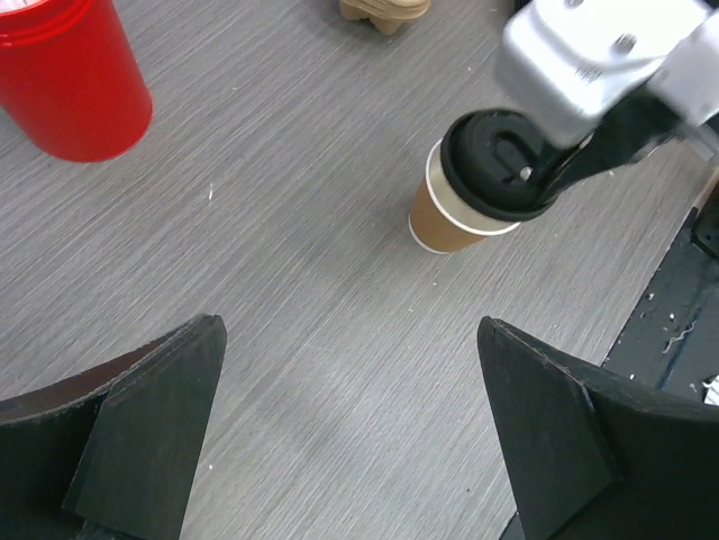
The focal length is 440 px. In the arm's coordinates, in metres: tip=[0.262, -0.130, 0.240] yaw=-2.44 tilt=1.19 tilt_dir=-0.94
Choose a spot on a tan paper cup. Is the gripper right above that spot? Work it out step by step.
Tan paper cup: pixel (445, 225)
Where the gripper would land: (307, 376)
Offset right in the picture ≈ 0.097 m
Offset up in the picture ≈ 0.108 m
Picture right, in the arm's axes = (cos(yaw), sin(yaw)) = (cos(-2.44), sin(-2.44)) = (-0.764, -0.645)
Picture up, in the arm's axes = (-sin(yaw), cos(yaw)) = (0.645, -0.764)
Move = offset right × picture right + offset up × picture up = 0.097 × (-0.764, -0.645) + 0.108 × (0.645, -0.764) = (-0.004, -0.145) m
Target = tip + move = (0.262, -0.130) + (-0.004, -0.145) = (0.258, -0.275) m
Distance to move = √((-0.004)² + (-0.145)²) = 0.145 m
Lined up (within 0.02 m)? 0.145 ≥ 0.02, so no
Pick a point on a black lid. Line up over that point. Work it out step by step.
Black lid: pixel (488, 146)
Where the gripper would land: (307, 376)
Offset right in the picture ≈ 0.106 m
Offset up in the picture ≈ 0.139 m
Picture right, in the arm's axes = (cos(yaw), sin(yaw)) = (cos(-2.44), sin(-2.44)) = (-0.764, -0.645)
Picture up, in the arm's axes = (-sin(yaw), cos(yaw)) = (0.645, -0.764)
Move = offset right × picture right + offset up × picture up = 0.106 × (-0.764, -0.645) + 0.139 × (0.645, -0.764) = (0.009, -0.175) m
Target = tip + move = (0.262, -0.130) + (0.009, -0.175) = (0.271, -0.305) m
Distance to move = √(0.009² + (-0.175)²) = 0.175 m
Lined up before the move (within 0.02 m)? 0.175 ≥ 0.02, so no
